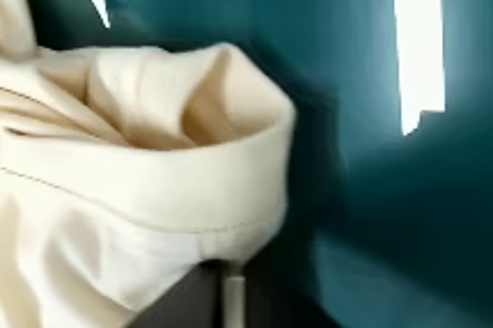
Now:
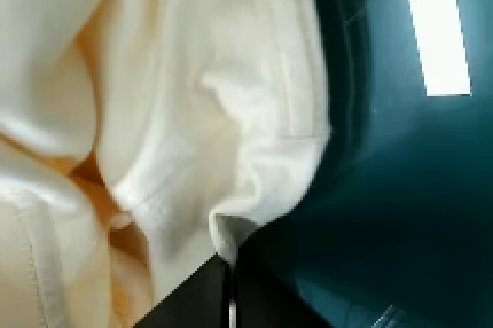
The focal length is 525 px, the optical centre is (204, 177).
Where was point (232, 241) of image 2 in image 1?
moved
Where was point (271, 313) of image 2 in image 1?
on the gripper
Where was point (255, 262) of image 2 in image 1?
on the gripper
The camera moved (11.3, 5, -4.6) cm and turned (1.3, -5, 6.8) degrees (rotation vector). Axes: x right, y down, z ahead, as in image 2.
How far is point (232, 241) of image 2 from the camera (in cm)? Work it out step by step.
Same point in image 1: it moved, so can't triangulate
Depth ≈ 15.0 cm
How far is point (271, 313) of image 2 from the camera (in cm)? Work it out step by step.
Same point in image 1: it moves with the camera, so can't triangulate
Depth ≈ 11.7 cm
